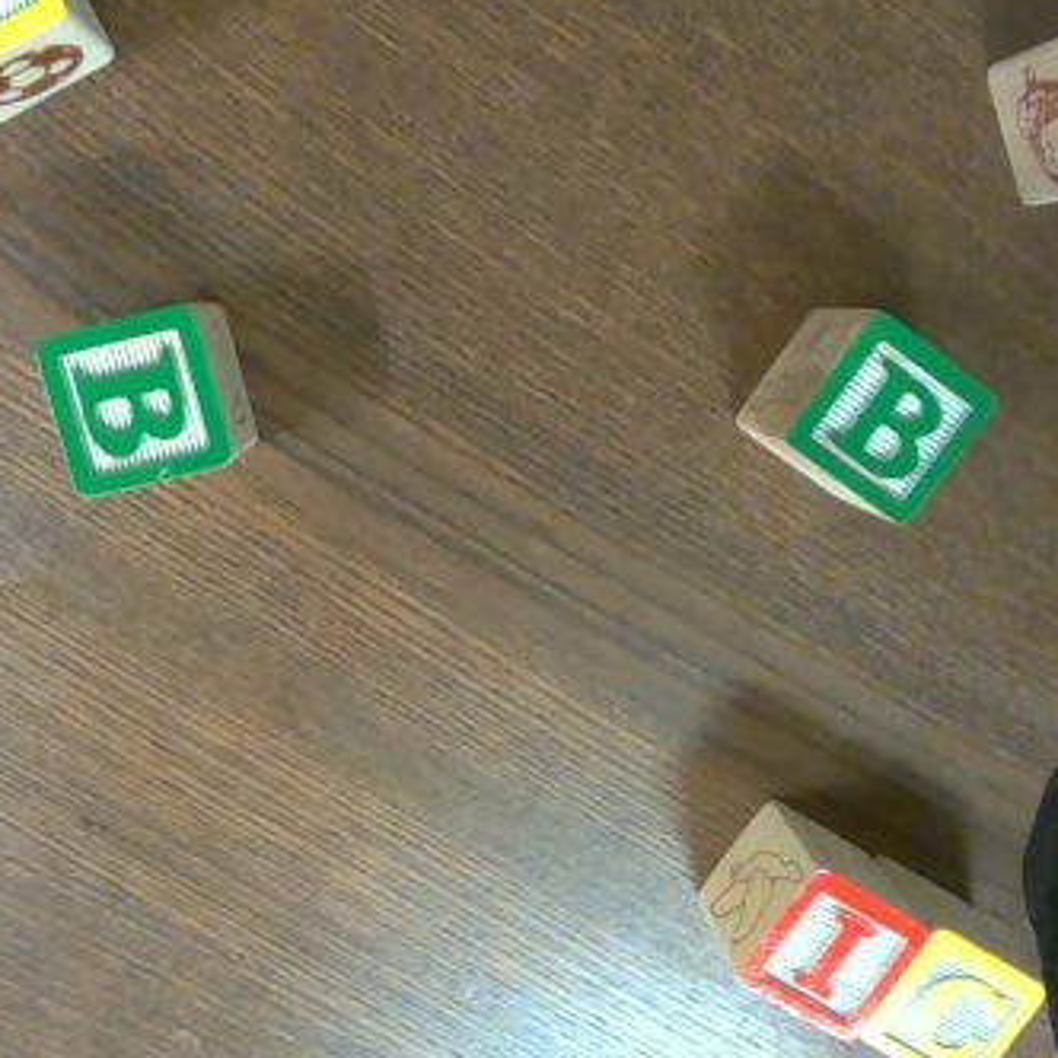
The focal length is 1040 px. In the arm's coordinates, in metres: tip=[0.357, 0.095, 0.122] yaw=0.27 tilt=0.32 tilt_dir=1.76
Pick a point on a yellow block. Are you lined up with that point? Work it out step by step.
Yellow block: at (957, 1008)
Spot straight below the gripper: (432, 559)
Gap right in the picture ≈ 0.109 m
Gap up in the picture ≈ -0.088 m
Picture right, in the arm's axes = (cos(yaw), sin(yaw)) = (cos(0.27), sin(0.27)) = (0.964, 0.267)
Picture up, in the arm's axes = (-sin(yaw), cos(yaw)) = (-0.267, 0.964)
Move = gap right · picture right + gap up · picture up = 0.109 · (0.964, 0.267) + (-0.088) · (-0.267, 0.964) = (0.129, -0.056) m
New position = tip + move = (0.357, 0.095) + (0.129, -0.056) = (0.486, 0.039) m
Distance to move = √(0.129² + (-0.056)²) = 0.141 m
Lined up (within 0.02 m)? 0.141 ≥ 0.02, so no
